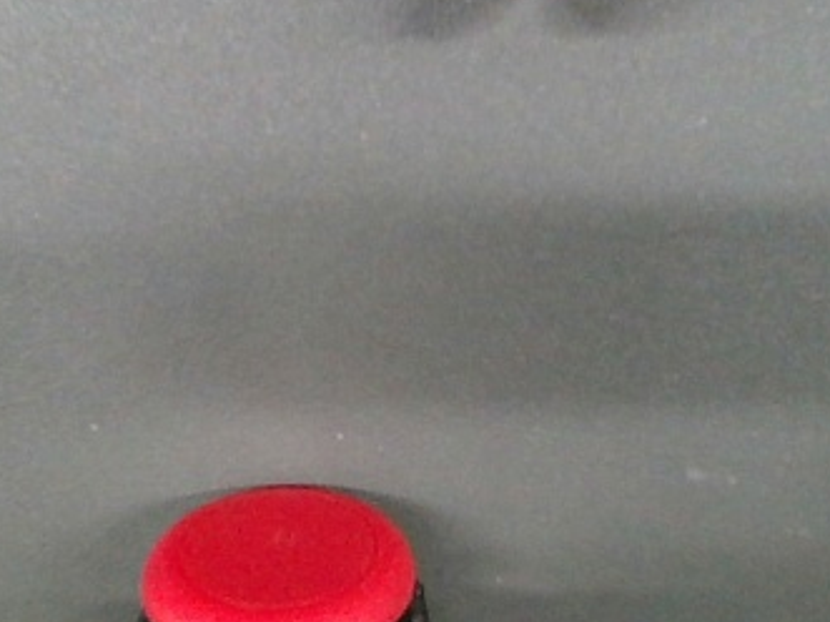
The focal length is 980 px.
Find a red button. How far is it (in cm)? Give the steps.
Pixel: (274, 580)
Endpoints: (144, 581), (415, 581)
Size in the image = 415 − 144 = 271 px
Real size ≈ 3.8 cm
Distance from the camera = focal length × real size ÷ size in the image = 980 × 3.8 ÷ 271 = 13.7 cm
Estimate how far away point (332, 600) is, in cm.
13.2
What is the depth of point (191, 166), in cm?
14.3
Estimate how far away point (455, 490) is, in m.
0.157
